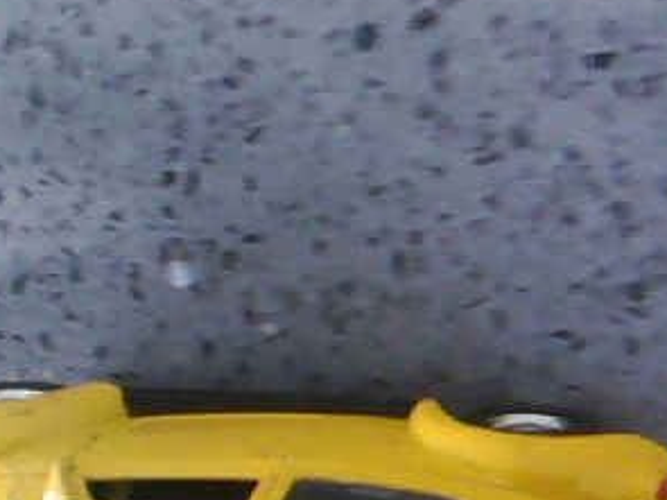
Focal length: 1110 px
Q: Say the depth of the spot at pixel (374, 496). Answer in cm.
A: 11.3 cm
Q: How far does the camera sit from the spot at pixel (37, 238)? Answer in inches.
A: 6.3 in
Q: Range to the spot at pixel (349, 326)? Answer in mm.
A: 148 mm
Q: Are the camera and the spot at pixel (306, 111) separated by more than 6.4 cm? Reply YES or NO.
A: YES
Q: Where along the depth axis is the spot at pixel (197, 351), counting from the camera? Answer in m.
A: 0.154 m
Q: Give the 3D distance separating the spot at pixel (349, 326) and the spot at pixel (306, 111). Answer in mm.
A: 29 mm
